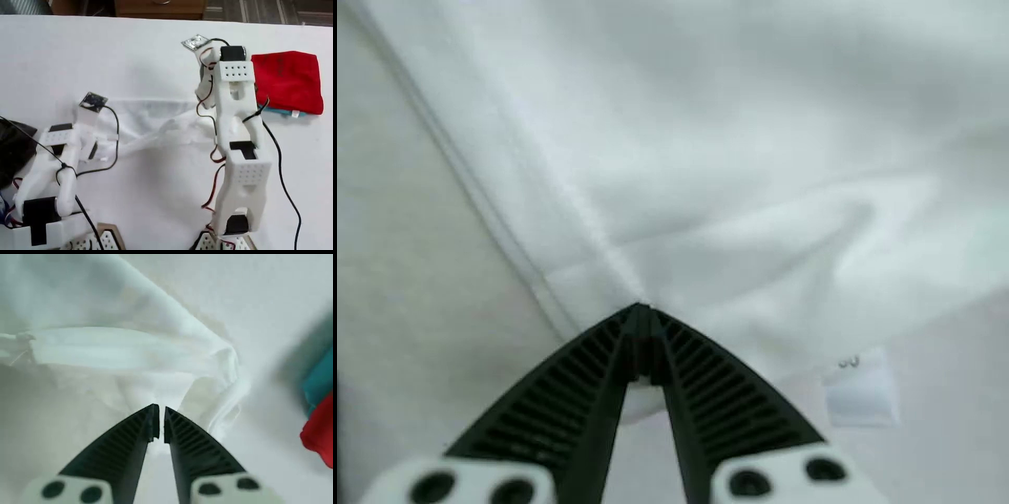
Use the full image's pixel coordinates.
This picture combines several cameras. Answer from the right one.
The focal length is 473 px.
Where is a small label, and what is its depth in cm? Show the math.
Location: (857, 384)
Edges: (823, 394), (897, 385)
Size in the image = √((897 − 823)² + (394 − 385)²) = 75 px
Real size ≈ 1.9 cm
Distance = focal length × real size ÷ size in the image = 473 × 1.9 ÷ 75 = 12.0 cm
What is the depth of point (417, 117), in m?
0.113
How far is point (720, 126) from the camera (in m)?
0.116
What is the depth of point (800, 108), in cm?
11.8
